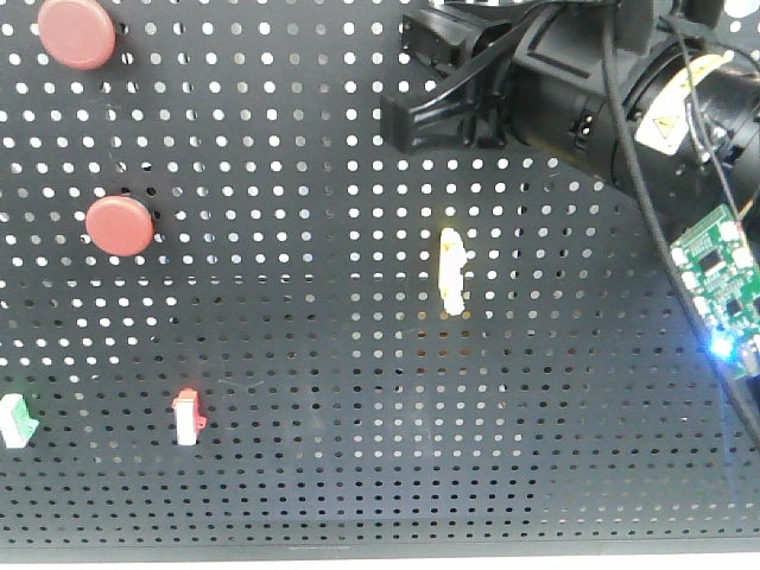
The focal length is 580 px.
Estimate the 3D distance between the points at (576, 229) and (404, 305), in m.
0.127
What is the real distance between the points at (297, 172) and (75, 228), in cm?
15.0
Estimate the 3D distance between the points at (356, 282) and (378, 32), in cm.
15.9
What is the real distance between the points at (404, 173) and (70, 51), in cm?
19.7
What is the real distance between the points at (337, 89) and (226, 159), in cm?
8.1
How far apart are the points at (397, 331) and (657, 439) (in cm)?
23.3
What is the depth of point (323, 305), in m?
0.411
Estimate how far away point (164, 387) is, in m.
0.436
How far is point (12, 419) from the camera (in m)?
0.424
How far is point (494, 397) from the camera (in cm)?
44.6
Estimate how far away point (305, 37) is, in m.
0.334
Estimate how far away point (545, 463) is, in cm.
47.6
